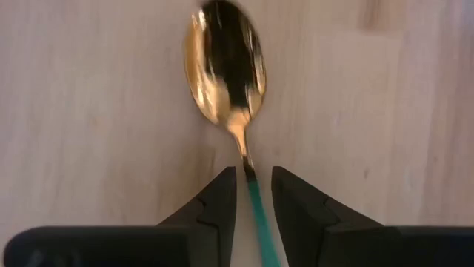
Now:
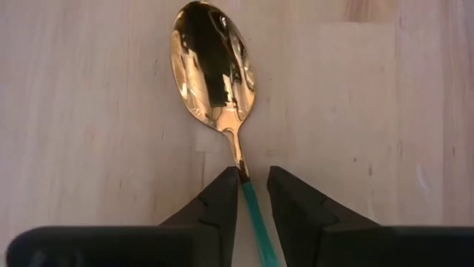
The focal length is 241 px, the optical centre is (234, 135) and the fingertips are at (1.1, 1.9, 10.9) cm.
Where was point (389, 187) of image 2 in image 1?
[381, 188]
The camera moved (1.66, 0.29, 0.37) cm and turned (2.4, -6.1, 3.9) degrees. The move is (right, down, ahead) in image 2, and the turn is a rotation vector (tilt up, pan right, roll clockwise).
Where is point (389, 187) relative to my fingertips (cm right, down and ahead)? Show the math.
Match in image 1: (381, 188)
Lens distortion: small
Without the rotation = (381, 188) rotated by (-2.4, 6.1, -3.9) degrees = (425, 191)
Disparity in x = 425 − 389 = 36 px
Pixels from centre = 425 − 234 = 191 px
Depth = (focal length × move right − pixels from centre × move ahead) / disparity = (241 × 1.66 − 191 × 0.37) / 36 = (400.06 − 70.67) / 36 = 329.39 / 36 = 9.1 cm
Right of the camera = (x − centre x) × depth / focal length = (389 − 234) × 9.1 / 241 = 5.9 cm
Down from the camera = (y − centre y) × depth / focal length = (187 − 135) × 9.1 / 241 = 2.0 cm
Offset = (right, down, depth) − fingertips = (5.9, 2.0, 9.1) − (1.1, 1.9, 10.9) = (4.8, 0.1, -1.8) cm
Between the fingers? maybe
